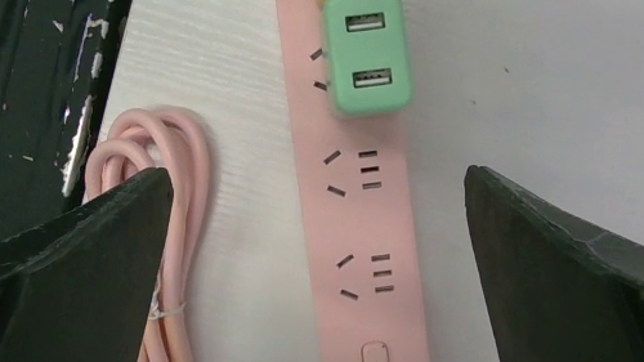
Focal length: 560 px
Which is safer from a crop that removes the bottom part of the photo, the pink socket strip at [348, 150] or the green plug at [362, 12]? the green plug
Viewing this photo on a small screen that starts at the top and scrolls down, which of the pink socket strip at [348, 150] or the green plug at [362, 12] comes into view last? the pink socket strip
